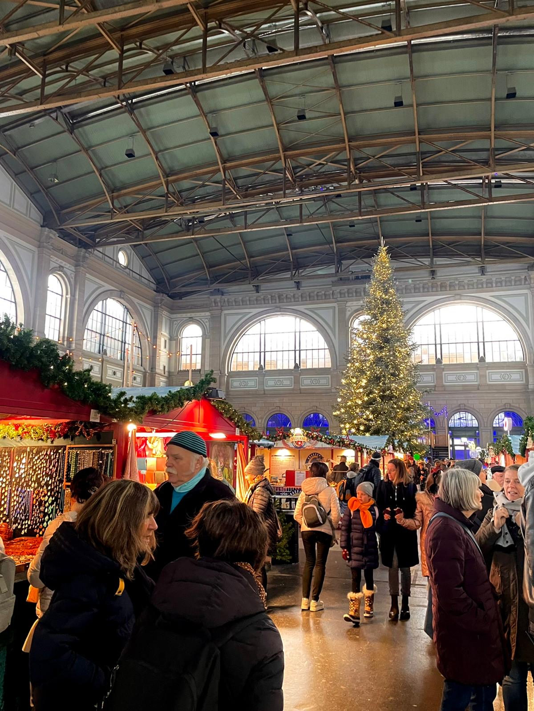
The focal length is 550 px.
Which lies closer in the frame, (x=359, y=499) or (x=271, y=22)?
(x=359, y=499)

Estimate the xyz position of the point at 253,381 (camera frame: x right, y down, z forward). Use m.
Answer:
(-0.61, 1.22, 25.70)

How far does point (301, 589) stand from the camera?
632 cm

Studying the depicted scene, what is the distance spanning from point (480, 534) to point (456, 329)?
22313mm

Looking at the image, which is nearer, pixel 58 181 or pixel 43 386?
pixel 43 386

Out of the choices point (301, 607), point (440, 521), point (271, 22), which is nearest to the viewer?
point (440, 521)

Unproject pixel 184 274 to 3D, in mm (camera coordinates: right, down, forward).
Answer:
(-3891, -3828, 25891)

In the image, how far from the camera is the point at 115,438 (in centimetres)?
573

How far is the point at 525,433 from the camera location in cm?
992

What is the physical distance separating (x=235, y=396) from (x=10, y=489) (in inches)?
809

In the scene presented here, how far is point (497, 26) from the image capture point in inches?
461

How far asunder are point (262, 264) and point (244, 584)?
79.7 ft

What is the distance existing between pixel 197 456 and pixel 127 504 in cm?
94

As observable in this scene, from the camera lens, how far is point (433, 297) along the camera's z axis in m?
24.1

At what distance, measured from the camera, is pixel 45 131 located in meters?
15.8

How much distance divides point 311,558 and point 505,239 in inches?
790

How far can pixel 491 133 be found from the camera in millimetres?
14500

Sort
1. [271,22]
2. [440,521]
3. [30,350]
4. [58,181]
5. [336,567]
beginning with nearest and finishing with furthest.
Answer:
[440,521], [30,350], [336,567], [271,22], [58,181]

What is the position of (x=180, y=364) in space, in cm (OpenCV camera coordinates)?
(-417, 42, 2662)

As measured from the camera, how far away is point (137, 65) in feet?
42.0

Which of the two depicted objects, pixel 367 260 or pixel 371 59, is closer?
pixel 371 59

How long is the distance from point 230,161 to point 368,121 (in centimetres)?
427

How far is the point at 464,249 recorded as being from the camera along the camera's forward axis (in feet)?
77.2
